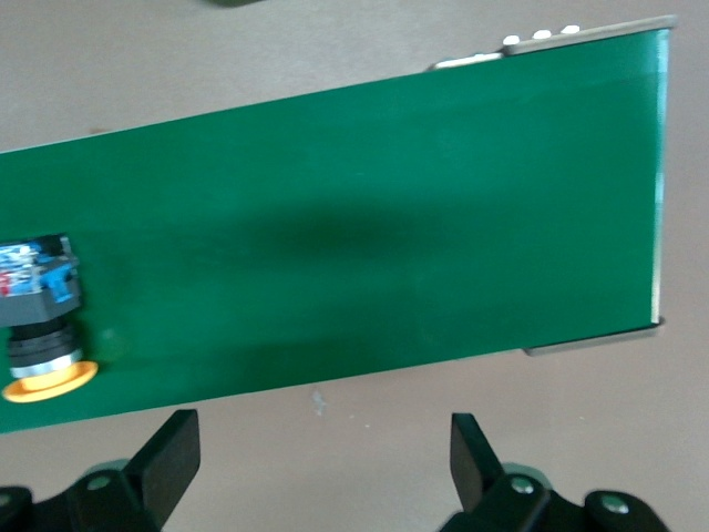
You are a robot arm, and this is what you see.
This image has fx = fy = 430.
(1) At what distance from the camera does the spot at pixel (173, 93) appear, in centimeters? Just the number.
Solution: 26.2
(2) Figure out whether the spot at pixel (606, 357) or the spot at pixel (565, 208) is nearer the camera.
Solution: spot at pixel (565, 208)
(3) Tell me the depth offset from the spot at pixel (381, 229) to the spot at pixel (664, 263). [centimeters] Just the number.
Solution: 8.2
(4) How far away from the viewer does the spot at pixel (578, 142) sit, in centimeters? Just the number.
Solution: 20.7
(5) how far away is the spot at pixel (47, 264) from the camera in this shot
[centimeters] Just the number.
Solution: 21.2
